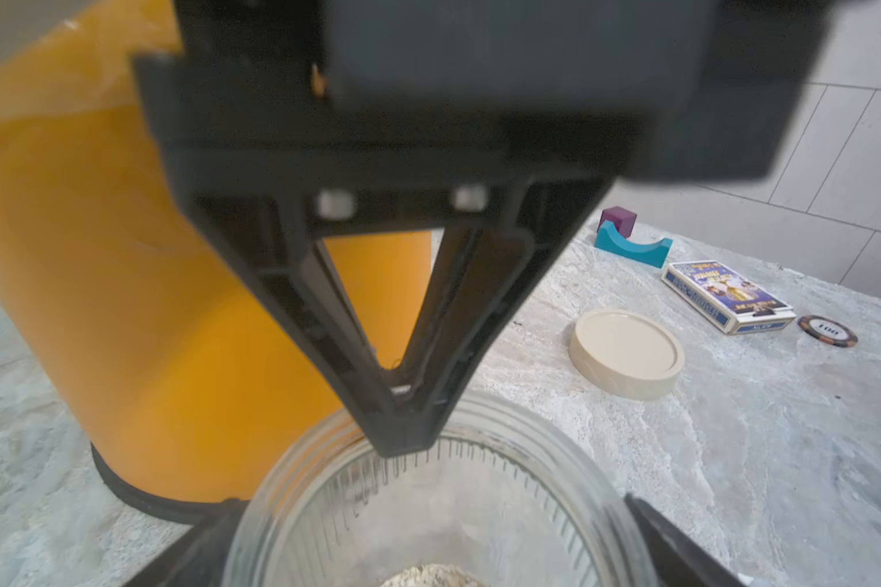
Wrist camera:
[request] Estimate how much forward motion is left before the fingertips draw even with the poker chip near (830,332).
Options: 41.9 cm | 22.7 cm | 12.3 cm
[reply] 22.7 cm
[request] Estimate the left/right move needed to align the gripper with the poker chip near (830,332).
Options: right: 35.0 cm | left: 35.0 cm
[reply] right: 35.0 cm
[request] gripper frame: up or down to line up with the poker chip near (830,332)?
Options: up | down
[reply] down
